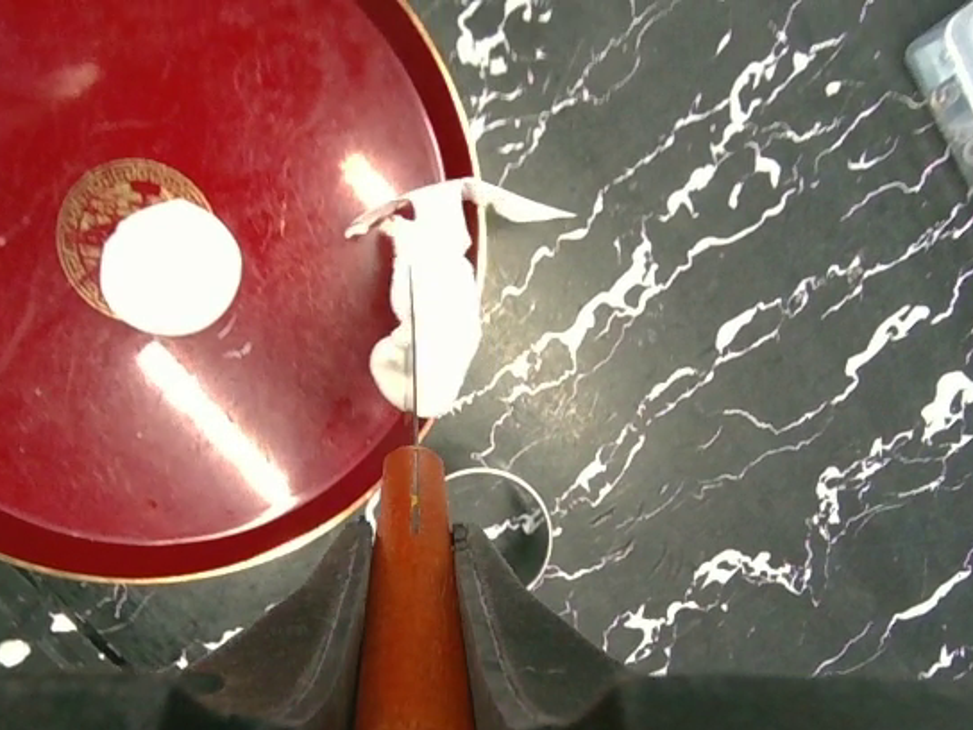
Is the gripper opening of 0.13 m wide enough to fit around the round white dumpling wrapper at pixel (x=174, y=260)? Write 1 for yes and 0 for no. 1
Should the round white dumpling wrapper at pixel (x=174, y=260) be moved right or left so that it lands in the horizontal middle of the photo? right
